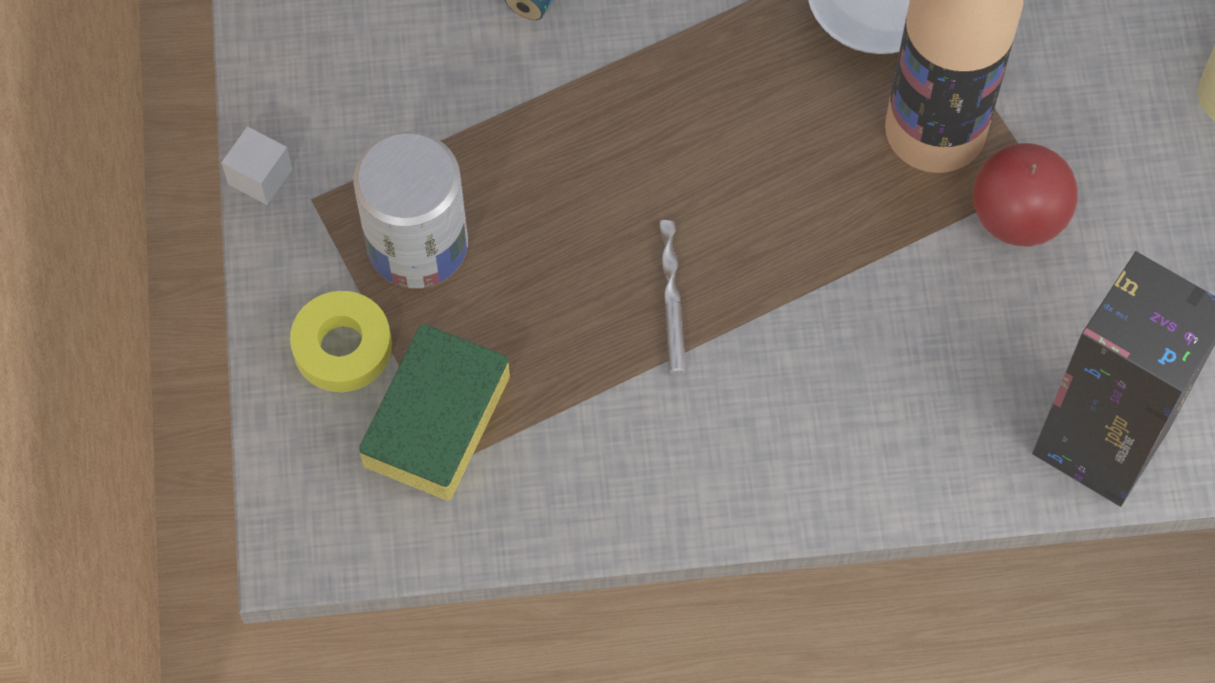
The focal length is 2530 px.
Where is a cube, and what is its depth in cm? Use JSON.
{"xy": [256, 165], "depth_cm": 184.4}
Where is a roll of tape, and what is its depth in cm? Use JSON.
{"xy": [328, 319], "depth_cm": 181.0}
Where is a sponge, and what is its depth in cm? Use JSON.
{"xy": [435, 412], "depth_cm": 176.4}
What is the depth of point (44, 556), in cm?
190.6
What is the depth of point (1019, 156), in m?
1.807
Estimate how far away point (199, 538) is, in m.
2.489
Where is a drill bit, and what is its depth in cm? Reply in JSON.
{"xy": [672, 303], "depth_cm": 182.2}
